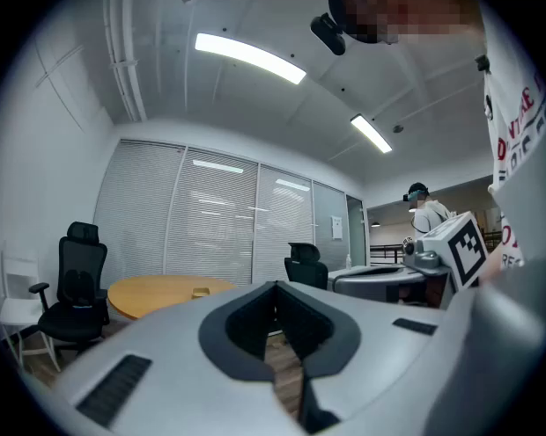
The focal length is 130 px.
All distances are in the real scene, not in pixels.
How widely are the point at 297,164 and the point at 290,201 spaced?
721 millimetres

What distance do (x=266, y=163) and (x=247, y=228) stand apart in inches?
39.18

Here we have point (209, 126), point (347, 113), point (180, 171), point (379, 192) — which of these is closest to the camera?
point (180, 171)

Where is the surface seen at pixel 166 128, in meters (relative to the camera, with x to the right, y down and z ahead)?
(-1.385, -1.164, 1.250)

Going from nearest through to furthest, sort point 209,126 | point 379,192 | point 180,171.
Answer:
point 180,171 < point 209,126 < point 379,192

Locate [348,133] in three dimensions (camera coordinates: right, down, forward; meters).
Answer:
(1.548, -1.753, 2.252)

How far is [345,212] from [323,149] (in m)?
1.454

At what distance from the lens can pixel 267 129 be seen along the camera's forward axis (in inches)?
78.72

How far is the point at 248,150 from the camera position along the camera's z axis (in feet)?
5.871

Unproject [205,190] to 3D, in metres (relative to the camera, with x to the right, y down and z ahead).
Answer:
(-0.795, -0.329, 1.455)

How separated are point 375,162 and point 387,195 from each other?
1056 millimetres

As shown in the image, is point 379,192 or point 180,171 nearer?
point 180,171

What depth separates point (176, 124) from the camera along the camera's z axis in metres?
1.321

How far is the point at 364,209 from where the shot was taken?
10.425 ft

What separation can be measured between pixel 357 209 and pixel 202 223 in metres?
3.551

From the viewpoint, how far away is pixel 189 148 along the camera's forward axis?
55.01 inches

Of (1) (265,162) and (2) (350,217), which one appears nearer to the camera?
(1) (265,162)

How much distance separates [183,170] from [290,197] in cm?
149.7

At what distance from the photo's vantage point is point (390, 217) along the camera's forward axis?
3707 mm

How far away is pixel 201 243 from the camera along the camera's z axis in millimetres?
1358

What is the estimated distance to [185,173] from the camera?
1.357m

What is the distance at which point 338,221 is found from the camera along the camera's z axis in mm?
2500

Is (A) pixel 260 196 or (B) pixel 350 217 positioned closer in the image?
(A) pixel 260 196
